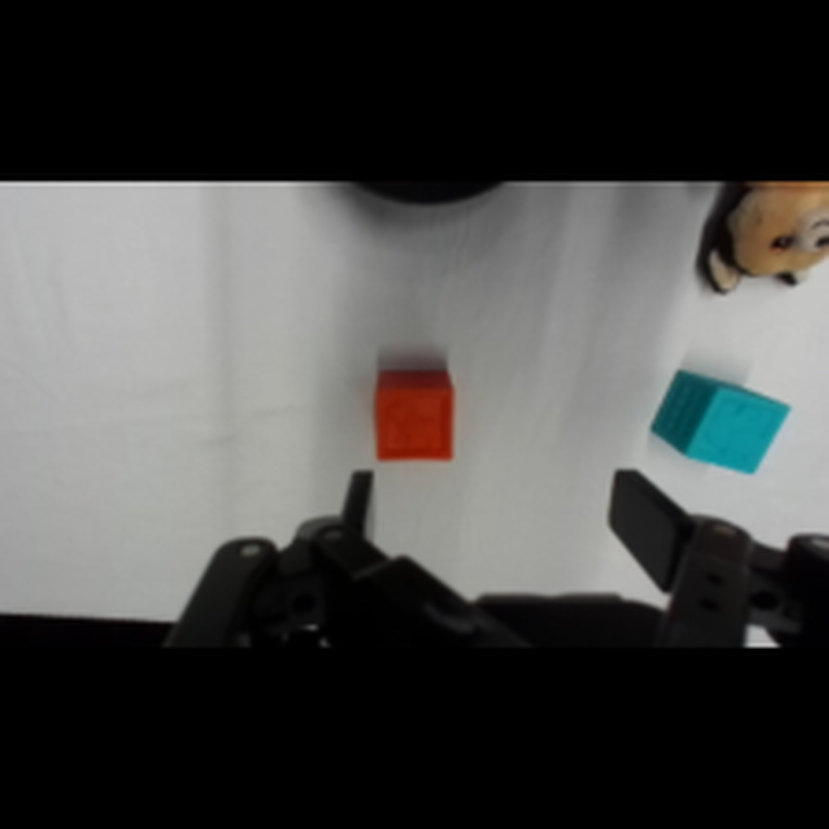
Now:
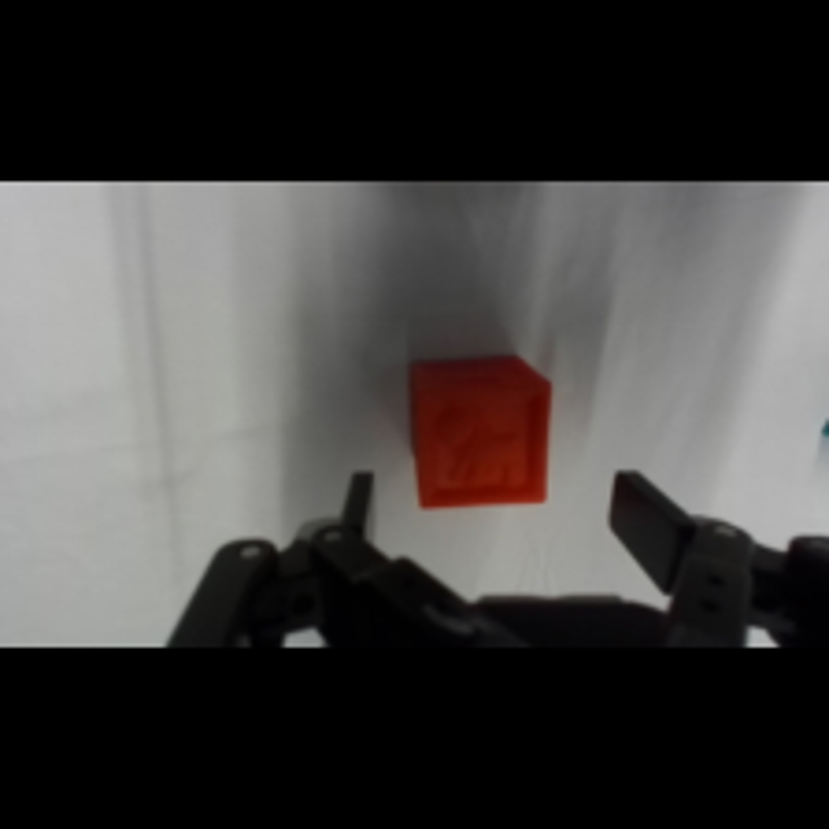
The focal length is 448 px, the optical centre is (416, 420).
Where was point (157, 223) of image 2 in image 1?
[230, 284]
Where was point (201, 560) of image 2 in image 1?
[242, 495]
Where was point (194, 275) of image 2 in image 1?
[250, 314]
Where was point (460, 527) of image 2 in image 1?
[412, 481]
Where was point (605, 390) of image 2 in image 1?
[505, 395]
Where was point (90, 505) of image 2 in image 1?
[174, 454]
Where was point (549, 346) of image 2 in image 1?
[468, 365]
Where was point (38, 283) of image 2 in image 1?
[157, 315]
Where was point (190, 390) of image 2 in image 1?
[243, 384]
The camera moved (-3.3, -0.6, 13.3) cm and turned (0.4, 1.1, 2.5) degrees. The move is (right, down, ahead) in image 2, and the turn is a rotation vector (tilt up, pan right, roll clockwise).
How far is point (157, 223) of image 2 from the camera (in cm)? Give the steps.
Match in image 1: (230, 284)
Lens distortion: small
Without the rotation = (230, 284) rotated by (-0.4, -1.1, -2.5) degrees = (214, 295)
Shift in y = 295 - 223 = 72 px
Pixels from centre = 295 - 420 = -125 px
Depth = (focal length * move down - pixels from centre * move ahead) / shift = (448 * (-0.6) - (-125) * 13.3) / 72 = (-268.8 - (-1662.5)) / 72 = 1393.7 / 72 = 19.4 cm
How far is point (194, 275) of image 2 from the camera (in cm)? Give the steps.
Match in image 1: (250, 314)
Lens distortion: small
Without the rotation = (250, 314) rotated by (-0.4, -1.1, -2.5) degrees = (236, 324)
Shift in y = 324 - 275 = 49 px
Pixels from centre = 324 - 420 = -96 px
Depth = (focal length * move down - pixels from centre * move ahead) / shift = (448 * (-0.6) - (-96) * 13.3) / 49 = (-268.8 - (-1276.8)) / 49 = 1008 / 49 = 20.6 cm
